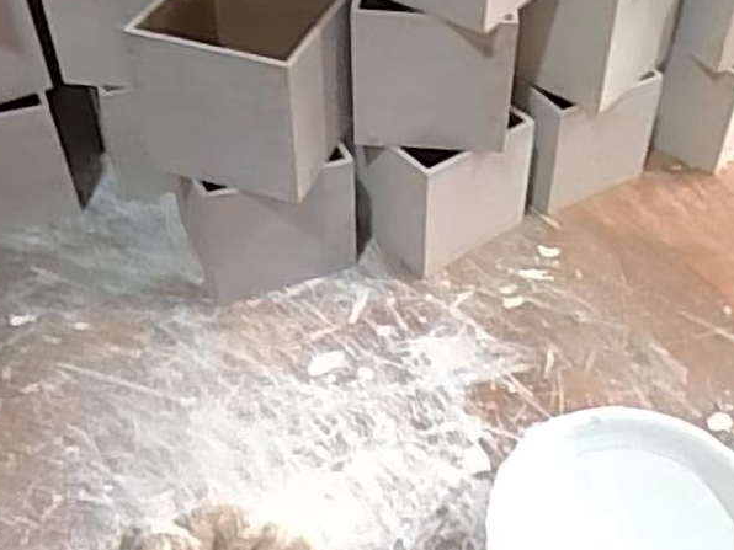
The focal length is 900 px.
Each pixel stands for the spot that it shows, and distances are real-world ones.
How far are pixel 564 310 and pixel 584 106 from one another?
6.52 inches

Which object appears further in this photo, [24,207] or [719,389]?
[24,207]

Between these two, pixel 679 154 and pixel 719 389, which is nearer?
pixel 719 389

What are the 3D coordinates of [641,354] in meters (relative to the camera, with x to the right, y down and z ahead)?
(0.209, 0.061, 0.670)

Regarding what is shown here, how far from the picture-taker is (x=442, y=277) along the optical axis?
28.72 inches

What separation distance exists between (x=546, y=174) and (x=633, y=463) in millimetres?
282

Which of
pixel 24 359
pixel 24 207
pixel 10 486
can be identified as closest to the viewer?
pixel 10 486

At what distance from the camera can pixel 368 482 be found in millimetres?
598

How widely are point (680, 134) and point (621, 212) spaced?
0.321 feet

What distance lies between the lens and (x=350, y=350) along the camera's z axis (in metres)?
0.678

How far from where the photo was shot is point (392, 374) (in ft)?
2.176

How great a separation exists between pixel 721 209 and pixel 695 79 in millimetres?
118

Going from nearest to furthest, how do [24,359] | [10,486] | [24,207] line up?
1. [10,486]
2. [24,359]
3. [24,207]

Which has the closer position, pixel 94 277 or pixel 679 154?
pixel 94 277

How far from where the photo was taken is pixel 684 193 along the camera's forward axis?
0.796 meters

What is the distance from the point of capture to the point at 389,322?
27.41 inches

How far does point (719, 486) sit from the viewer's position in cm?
53.4

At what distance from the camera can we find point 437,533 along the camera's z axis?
572 mm

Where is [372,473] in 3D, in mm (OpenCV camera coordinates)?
(5, 131, 603)

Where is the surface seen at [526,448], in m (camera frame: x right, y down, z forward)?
(0.099, 0.107, 0.550)

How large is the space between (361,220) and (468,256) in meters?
0.092

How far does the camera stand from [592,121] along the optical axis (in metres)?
0.740

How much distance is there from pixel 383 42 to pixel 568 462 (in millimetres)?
305
